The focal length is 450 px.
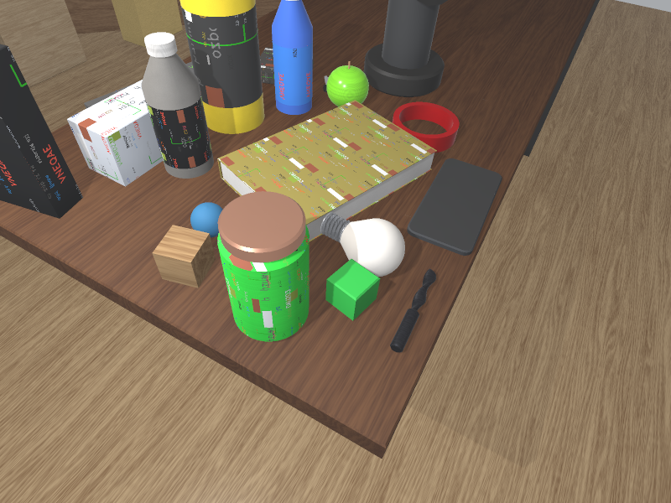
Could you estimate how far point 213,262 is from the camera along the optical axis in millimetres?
468

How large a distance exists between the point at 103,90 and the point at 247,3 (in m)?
2.347

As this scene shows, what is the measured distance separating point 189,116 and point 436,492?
45.09 inches

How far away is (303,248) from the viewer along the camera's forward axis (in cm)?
34.3

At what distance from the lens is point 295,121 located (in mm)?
652

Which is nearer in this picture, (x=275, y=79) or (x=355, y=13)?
(x=275, y=79)

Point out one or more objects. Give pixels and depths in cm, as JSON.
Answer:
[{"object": "book", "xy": [330, 163], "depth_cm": 54.0}, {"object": "bulb", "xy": [367, 241], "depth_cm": 42.6}, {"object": "phone", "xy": [455, 206], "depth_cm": 53.3}]

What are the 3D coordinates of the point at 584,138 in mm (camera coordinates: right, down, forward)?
(1321, -599, 2372)

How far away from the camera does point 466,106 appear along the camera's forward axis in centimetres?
70.3

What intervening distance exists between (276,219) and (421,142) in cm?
31.1

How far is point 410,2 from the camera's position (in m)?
0.632

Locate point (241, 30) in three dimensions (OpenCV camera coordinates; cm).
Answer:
(-11.2, -26.3, 53.0)

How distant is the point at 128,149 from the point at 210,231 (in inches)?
6.14

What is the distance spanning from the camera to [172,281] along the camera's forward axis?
44.9cm

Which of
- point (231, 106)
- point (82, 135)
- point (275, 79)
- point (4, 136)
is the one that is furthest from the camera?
point (275, 79)

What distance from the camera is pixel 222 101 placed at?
58.7cm

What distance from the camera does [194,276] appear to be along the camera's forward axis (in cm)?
43.2
